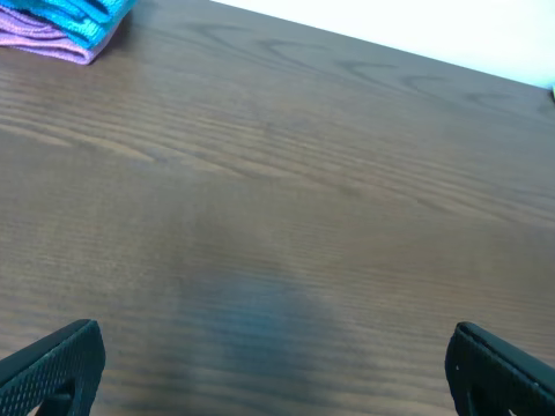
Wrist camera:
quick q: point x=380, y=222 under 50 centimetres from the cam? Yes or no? yes
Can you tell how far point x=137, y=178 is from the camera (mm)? 287 millimetres
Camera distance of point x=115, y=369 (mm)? 198 millimetres
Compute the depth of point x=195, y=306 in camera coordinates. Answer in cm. 23.2 centimetres
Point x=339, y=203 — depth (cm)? 32.6 centimetres
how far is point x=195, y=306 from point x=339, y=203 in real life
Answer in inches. 6.1 inches
